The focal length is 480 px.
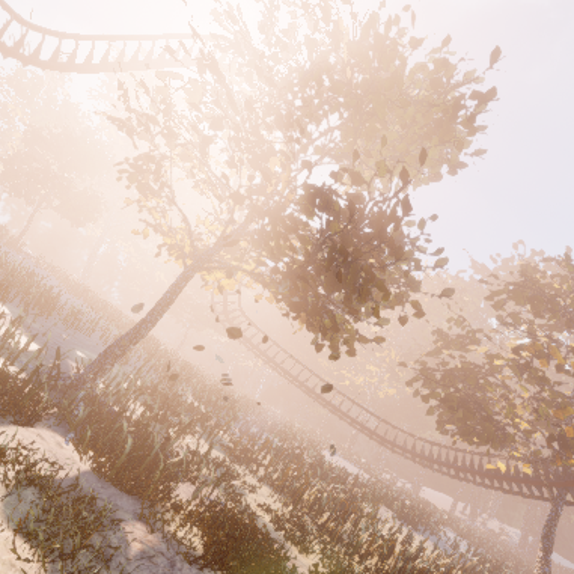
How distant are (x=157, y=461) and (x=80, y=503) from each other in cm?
432

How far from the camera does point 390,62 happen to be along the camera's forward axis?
14778 mm

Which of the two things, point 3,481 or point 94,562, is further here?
point 3,481

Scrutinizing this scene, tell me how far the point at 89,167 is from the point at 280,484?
34.4 meters

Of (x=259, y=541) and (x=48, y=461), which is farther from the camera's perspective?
(x=259, y=541)

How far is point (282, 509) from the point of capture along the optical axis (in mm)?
15745

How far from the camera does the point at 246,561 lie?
8.88 m

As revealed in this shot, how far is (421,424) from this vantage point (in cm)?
6800

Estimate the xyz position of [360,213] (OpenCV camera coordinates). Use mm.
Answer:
(1890, -1893, 13122)

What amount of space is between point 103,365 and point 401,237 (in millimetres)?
9280

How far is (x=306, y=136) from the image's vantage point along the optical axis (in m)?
15.5

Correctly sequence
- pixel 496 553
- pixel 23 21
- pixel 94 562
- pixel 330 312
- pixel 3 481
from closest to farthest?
pixel 94 562 → pixel 3 481 → pixel 330 312 → pixel 23 21 → pixel 496 553

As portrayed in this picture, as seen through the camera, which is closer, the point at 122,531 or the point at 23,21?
the point at 122,531

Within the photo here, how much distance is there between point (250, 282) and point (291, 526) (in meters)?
10.3

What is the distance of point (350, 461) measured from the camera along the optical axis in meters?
53.2

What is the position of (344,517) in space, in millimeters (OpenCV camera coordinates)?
(2088, 8574, 17418)

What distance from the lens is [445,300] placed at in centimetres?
6008

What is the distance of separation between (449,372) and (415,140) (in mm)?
15930

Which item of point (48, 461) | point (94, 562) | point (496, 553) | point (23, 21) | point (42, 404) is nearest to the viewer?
point (94, 562)

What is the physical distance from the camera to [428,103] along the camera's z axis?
51.7 ft

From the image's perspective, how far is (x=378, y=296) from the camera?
55.7ft

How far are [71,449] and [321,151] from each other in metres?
12.1

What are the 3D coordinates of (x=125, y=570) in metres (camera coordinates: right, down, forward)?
(-2.36, 4.15, 6.56)
